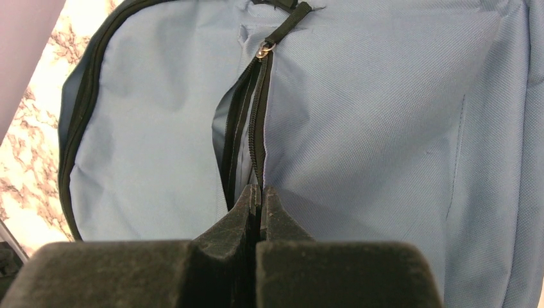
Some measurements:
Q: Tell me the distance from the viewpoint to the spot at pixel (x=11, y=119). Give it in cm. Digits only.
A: 57.7
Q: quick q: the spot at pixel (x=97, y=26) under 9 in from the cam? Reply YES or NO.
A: NO
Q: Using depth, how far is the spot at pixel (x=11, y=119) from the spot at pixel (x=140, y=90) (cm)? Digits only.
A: 49.8
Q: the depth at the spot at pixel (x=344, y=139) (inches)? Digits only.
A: 7.8
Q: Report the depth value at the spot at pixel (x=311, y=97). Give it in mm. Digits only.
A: 208
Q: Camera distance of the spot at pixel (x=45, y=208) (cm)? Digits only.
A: 47.7
